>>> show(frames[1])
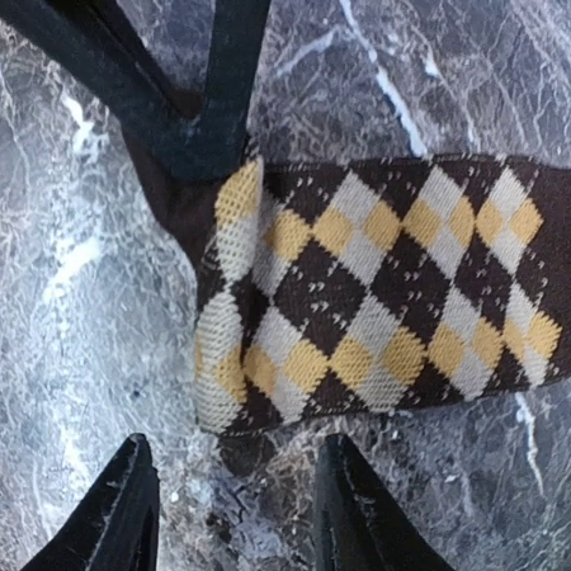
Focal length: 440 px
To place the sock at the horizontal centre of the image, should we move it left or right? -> Left
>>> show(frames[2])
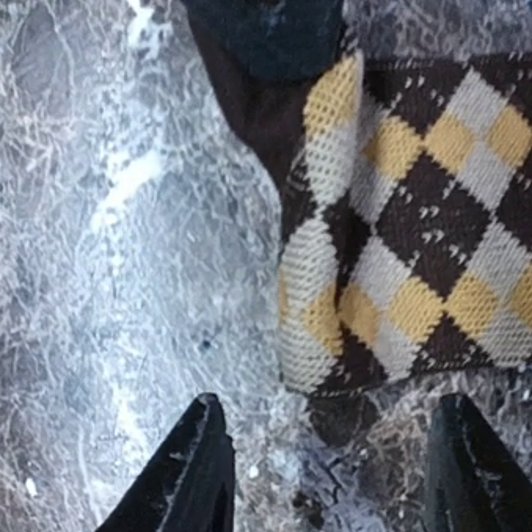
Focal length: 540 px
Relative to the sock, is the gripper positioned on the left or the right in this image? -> Left
